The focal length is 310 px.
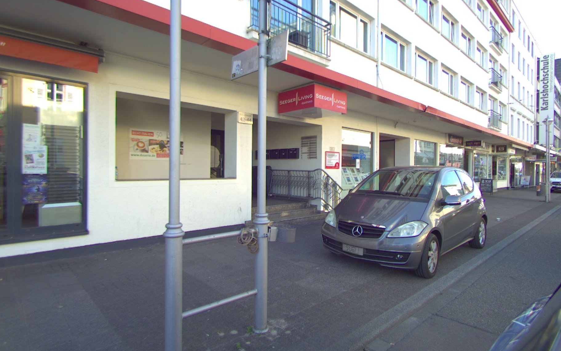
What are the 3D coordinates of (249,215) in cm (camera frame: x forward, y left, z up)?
(723, 73, -90)

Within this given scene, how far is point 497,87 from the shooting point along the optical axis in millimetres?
22203

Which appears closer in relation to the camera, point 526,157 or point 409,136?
point 409,136

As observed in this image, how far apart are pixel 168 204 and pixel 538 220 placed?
10.7 meters

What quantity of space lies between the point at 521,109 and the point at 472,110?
14.1 meters

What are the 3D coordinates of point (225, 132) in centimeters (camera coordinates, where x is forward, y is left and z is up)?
(728, 131, 99)

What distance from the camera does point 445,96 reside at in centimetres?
1560

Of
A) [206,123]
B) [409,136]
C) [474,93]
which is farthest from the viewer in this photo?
[474,93]

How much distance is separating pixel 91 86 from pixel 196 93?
190cm

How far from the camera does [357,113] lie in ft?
33.6

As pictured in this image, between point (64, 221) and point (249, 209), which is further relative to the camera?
point (249, 209)

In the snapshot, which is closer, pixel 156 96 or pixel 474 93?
pixel 156 96

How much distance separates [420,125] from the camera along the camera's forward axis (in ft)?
44.9

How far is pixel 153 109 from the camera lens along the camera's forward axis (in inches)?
301

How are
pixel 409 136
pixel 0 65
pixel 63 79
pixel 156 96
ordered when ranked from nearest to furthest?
pixel 0 65 < pixel 63 79 < pixel 156 96 < pixel 409 136

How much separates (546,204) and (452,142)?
4.74 metres

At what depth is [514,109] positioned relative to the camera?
26.4 m

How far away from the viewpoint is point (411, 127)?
1309 cm

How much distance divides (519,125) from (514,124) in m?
1.20

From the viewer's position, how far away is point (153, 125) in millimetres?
7658

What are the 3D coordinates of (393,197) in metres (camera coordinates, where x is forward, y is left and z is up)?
(4.79, -1.77, -0.33)

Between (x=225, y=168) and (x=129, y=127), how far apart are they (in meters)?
2.51

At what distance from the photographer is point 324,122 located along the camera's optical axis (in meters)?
9.06
